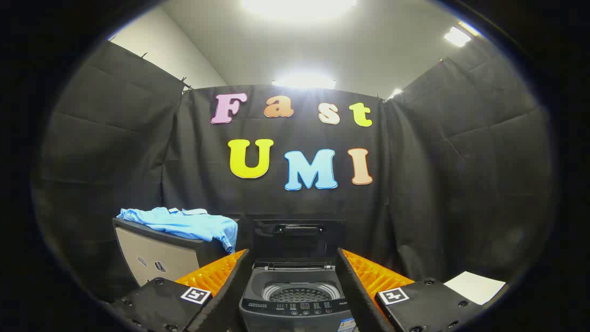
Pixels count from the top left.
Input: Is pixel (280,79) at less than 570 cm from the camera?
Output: Yes
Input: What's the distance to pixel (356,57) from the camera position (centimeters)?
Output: Pixel (356,57) sits about 207 cm away.
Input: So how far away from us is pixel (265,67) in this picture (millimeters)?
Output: Roughly 2502 mm from the viewpoint.
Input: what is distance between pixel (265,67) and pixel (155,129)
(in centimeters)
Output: That's roughly 230 cm.
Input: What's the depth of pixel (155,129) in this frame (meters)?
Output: Estimated at 0.92 m.
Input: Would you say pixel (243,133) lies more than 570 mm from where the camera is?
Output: Yes
